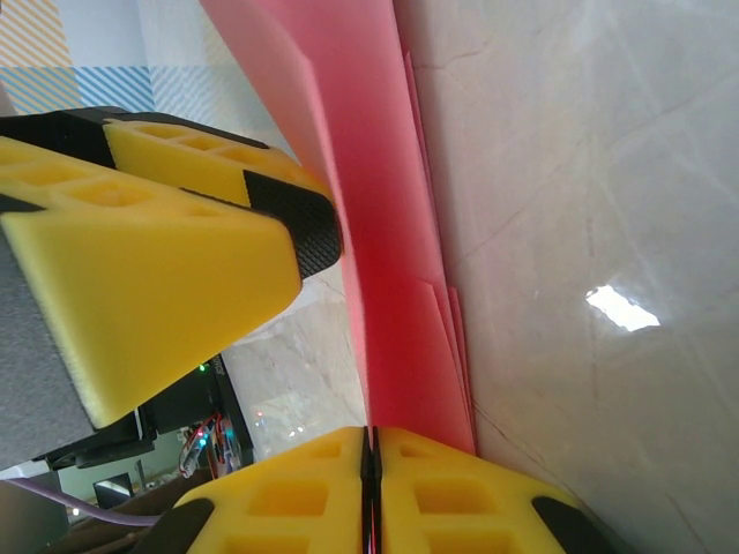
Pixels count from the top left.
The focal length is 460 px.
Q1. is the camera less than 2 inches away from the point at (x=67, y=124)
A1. no

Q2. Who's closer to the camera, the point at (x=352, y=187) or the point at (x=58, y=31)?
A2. point at (x=352, y=187)

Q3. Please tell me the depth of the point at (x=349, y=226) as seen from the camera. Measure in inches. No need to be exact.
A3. 3

